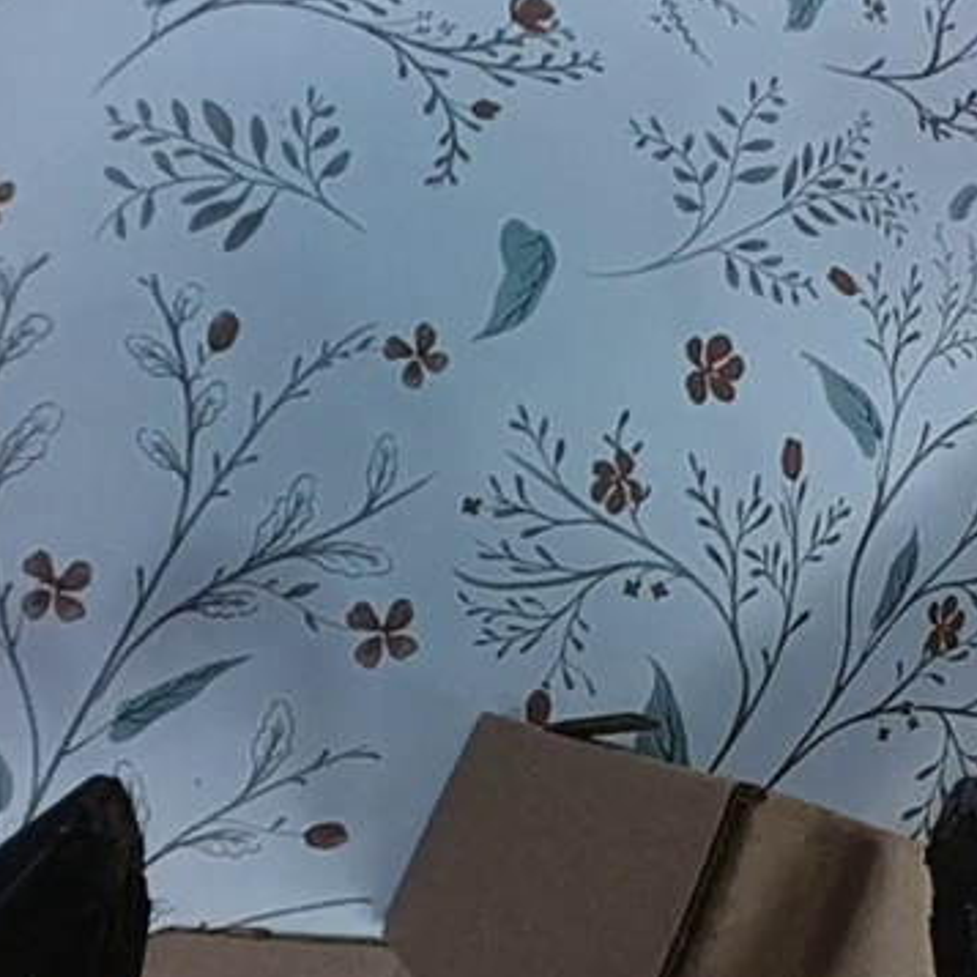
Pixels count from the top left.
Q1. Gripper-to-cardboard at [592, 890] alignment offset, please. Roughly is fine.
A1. right: 0.01 m, then down: 0.03 m

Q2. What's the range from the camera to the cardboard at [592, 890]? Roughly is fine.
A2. 0.12 m

